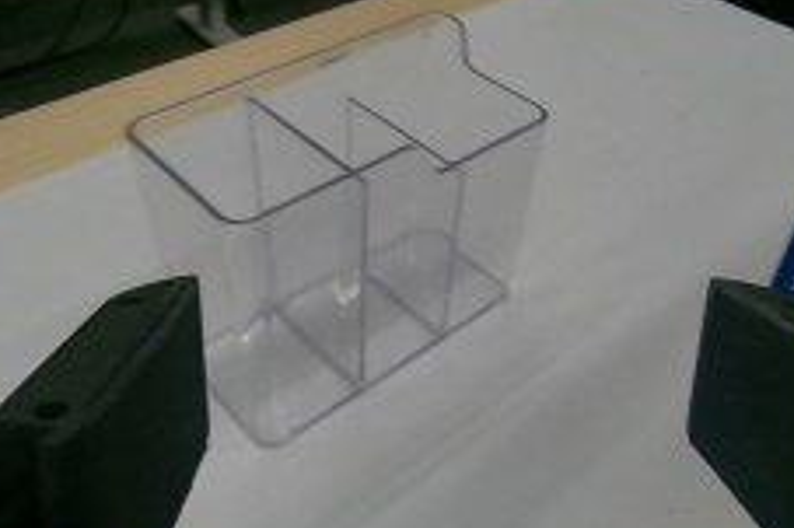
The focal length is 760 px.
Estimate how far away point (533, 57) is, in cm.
46.5
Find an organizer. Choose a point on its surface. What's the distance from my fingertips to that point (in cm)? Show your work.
Where the fingertips would meet: pixel (469, 335), depth ≈ 11.2 cm
Organizer: pixel (337, 187), depth ≈ 20.6 cm
Forward = object depth - fingertip depth = 20.6 - 11.2 = 9.4 cm
Right of the fingertips ≈ -2.7 cm
Down from the fingertips ≈ -3.9 cm
Straight-line distance = √(forward² + right² + down²) = √(9.4² + (-2.7)² + (-3.9)²) = 10.5 cm
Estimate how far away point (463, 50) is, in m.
0.279
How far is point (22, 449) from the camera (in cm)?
7.1
